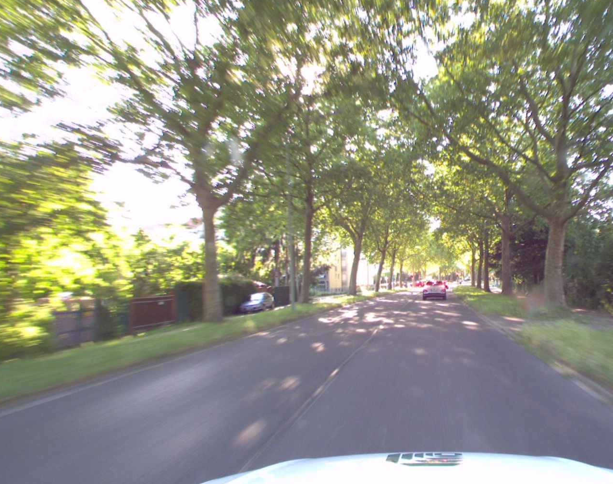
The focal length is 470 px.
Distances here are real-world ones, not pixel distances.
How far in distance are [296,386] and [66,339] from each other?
630 inches

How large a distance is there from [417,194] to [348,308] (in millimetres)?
18208

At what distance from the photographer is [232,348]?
12055 millimetres

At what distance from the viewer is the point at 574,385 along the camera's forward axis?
5938 millimetres

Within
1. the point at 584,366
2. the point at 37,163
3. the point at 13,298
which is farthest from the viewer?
the point at 13,298

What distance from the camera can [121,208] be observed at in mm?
19354

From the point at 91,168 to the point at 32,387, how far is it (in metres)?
6.95

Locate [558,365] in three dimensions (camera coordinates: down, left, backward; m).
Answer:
(2.13, -4.40, -7.28)

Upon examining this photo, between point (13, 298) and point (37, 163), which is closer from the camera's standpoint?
point (37, 163)

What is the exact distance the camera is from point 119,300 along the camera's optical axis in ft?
76.9

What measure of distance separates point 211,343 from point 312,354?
326cm

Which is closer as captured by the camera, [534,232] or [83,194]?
[83,194]

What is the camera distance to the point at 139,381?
847cm

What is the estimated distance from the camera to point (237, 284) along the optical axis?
118ft

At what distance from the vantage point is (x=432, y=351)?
972 centimetres

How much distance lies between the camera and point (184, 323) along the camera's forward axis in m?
29.4

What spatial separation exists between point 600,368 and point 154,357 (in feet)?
27.5

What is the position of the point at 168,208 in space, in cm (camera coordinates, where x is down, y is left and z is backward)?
(-133, 546, -2191)

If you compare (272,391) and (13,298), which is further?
(13,298)

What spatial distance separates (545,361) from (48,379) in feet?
26.9

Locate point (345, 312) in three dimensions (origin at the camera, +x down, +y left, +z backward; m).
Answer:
(3.76, -2.25, -25.21)

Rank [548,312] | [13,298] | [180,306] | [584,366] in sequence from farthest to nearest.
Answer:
[180,306], [13,298], [548,312], [584,366]

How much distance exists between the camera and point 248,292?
3790cm
